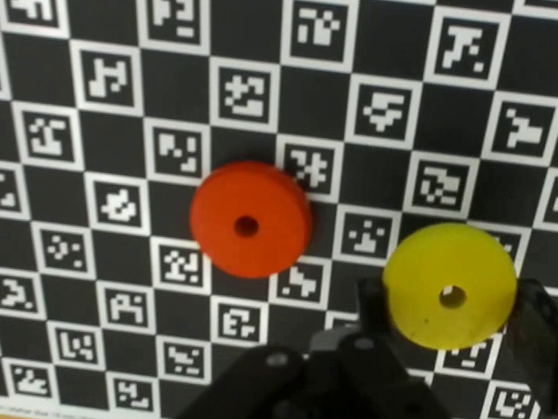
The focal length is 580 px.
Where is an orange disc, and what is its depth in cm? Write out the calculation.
Location: (250, 215)
Opposite edges: (208, 176), (293, 262)
Size in the image = √((293 - 208)² + (262 - 176)²) = 121 px
Actual size ≈ 3.6 cm
Depth = focal length · actual size / size in the image = 580 · 3.6 / 121 = 17.3 cm
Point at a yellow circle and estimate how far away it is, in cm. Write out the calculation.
Location: (449, 271)
Opposite edges: (438, 224), (463, 347)
Size in the image = √((463 - 438)² + (347 - 224)²) = 126 px
Actual size ≈ 3.5 cm
Depth = focal length · actual size / size in the image = 580 · 3.5 / 126 = 16.1 cm
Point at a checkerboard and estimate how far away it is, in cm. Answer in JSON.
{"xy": [505, 88], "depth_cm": 16.1}
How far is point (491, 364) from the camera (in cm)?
20.3
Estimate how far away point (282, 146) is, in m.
0.173
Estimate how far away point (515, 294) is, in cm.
16.1
